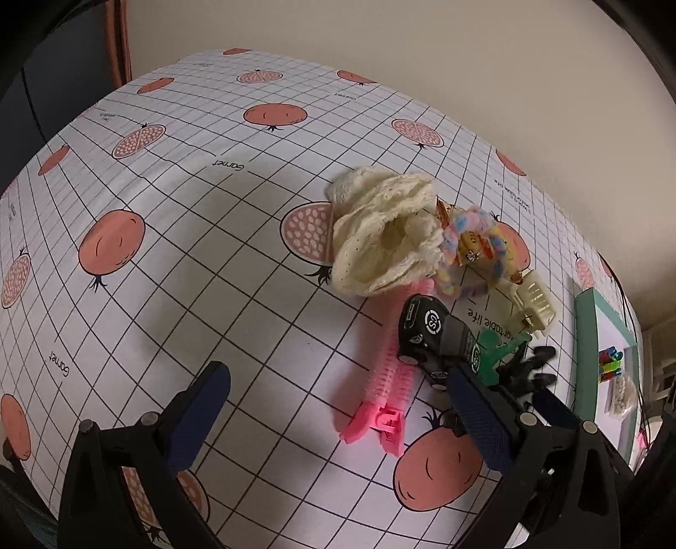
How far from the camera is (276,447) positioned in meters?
0.119

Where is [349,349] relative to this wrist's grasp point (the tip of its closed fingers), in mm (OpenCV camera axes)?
(8, 0, 20)

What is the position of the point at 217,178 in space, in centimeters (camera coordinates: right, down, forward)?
(-9.9, -9.3, 18.5)

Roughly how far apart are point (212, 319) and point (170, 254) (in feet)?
0.194

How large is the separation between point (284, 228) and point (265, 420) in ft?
0.410

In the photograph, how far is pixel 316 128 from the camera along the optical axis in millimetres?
237

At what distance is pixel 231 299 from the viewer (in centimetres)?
14.8

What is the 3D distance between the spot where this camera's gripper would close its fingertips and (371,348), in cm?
3.1

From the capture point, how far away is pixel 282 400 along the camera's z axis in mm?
131

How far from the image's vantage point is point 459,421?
0.143 meters

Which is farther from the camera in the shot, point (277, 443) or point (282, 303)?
point (282, 303)

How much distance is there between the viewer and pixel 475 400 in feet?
0.265

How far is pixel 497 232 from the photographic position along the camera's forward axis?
14.8cm

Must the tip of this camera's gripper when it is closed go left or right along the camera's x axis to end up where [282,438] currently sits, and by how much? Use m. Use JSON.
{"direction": "left", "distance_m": 0.029}

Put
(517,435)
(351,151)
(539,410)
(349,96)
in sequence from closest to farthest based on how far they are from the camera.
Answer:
(517,435) → (539,410) → (351,151) → (349,96)

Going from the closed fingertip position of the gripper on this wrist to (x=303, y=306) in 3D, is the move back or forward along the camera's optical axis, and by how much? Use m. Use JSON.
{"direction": "forward", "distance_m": 0.026}

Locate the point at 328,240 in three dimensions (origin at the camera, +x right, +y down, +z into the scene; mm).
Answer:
(-6, -35, 179)

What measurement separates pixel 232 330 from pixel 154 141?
0.772 ft

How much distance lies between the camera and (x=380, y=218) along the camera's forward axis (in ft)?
0.475

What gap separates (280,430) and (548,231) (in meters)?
0.383

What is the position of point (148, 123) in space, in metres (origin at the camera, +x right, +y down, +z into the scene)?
(-0.233, -0.208, 0.207)

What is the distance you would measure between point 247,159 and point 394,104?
0.820 feet

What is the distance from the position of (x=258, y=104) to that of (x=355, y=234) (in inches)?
9.59

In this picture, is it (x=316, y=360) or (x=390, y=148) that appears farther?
(x=390, y=148)

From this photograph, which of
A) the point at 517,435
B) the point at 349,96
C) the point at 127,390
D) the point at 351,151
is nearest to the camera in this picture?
the point at 517,435

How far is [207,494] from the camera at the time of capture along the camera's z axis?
0.098 metres

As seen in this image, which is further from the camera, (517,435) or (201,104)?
(201,104)
